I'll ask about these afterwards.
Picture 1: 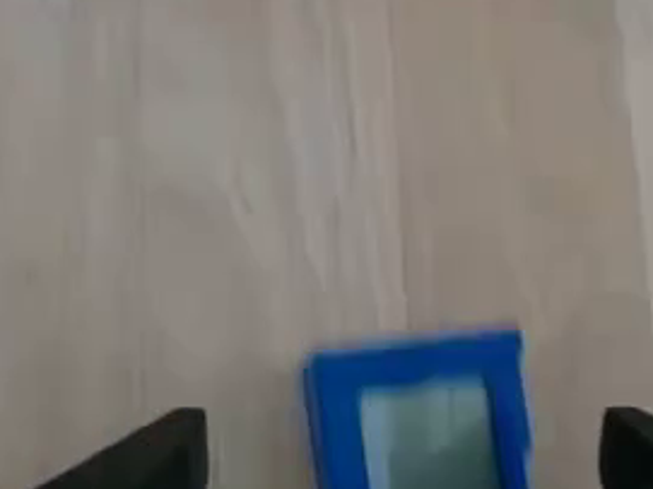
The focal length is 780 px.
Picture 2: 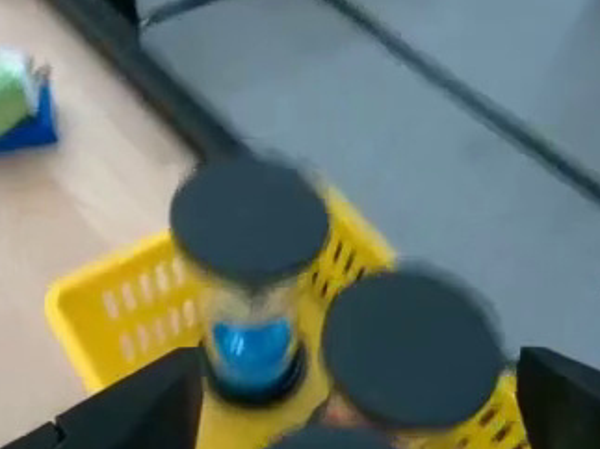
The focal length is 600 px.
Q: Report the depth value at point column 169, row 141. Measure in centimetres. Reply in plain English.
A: Point column 169, row 141 appears at a camera distance of 32.9cm.
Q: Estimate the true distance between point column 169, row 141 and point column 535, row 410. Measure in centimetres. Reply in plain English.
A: The distance separating point column 169, row 141 and point column 535, row 410 is roughly 26.7cm.
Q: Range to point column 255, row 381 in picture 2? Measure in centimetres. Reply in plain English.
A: The camera depth at point column 255, row 381 in picture 2 is 22.9cm.
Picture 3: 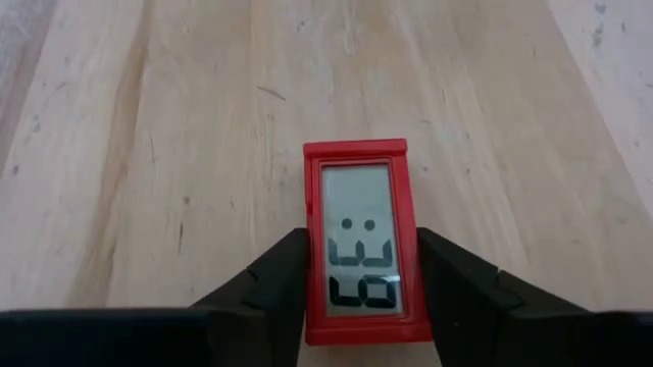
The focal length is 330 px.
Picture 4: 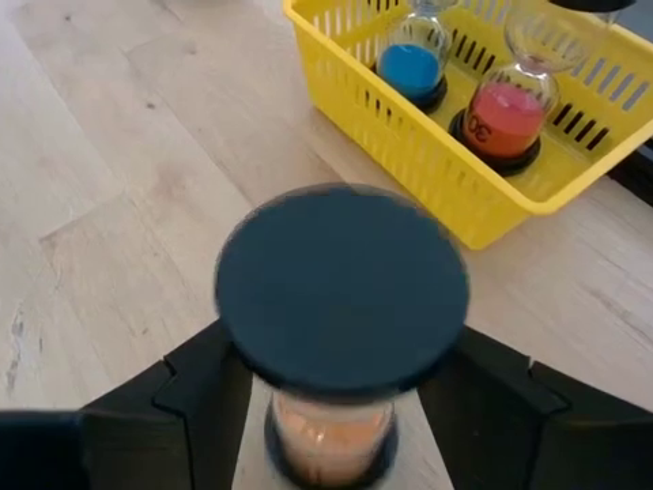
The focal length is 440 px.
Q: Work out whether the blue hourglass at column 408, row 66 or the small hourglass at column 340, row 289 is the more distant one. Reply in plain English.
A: In this photo, of the blue hourglass at column 408, row 66 and the small hourglass at column 340, row 289, the more distant one is the blue hourglass.
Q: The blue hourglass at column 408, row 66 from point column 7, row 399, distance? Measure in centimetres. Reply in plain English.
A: From the blue hourglass at column 408, row 66 to point column 7, row 399 it is 23.7cm.
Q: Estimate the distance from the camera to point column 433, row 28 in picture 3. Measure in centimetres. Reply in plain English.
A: The camera is separated from point column 433, row 28 in picture 3 by 13.3cm.
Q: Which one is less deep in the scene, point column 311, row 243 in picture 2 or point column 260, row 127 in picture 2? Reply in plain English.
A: The nearer to the camera, of point column 311, row 243 in picture 2 and point column 260, row 127 in picture 2, is point column 311, row 243 in picture 2.
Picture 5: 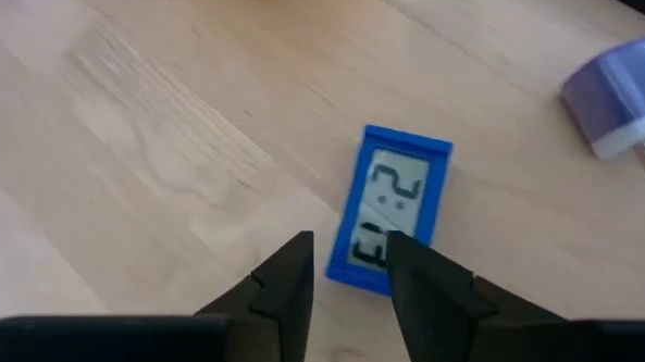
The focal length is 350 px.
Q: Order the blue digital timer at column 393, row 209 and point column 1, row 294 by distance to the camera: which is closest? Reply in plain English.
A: Looking at the blue digital timer at column 393, row 209 and point column 1, row 294, the camera sits closer to the blue digital timer at column 393, row 209.
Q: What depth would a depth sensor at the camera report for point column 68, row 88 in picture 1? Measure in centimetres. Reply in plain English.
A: The camera is separated from point column 68, row 88 in picture 1 by 13.8cm.
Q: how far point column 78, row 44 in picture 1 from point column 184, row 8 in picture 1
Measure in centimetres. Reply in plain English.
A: The estimated distance from point column 184, row 8 in picture 1 to point column 78, row 44 in picture 1 is 2.0cm.
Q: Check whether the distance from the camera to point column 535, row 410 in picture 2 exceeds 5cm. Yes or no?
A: Yes.
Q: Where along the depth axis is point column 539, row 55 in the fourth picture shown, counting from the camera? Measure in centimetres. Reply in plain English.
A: Point column 539, row 55 in the fourth picture shown appears at a camera distance of 18.6cm.
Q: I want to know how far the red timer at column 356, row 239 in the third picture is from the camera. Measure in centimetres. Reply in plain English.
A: The red timer at column 356, row 239 in the third picture is at a depth of 9.5cm.
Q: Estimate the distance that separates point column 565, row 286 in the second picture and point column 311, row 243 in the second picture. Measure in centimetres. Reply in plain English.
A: A string stretched from point column 565, row 286 in the second picture to point column 311, row 243 in the second picture would measure 127.3cm.
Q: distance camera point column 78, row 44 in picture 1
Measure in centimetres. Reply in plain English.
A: Point column 78, row 44 in picture 1 sits 13.9cm from the camera.
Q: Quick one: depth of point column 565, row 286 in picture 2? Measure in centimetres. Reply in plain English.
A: Point column 565, row 286 in picture 2 appears at a camera distance of 129.6cm.
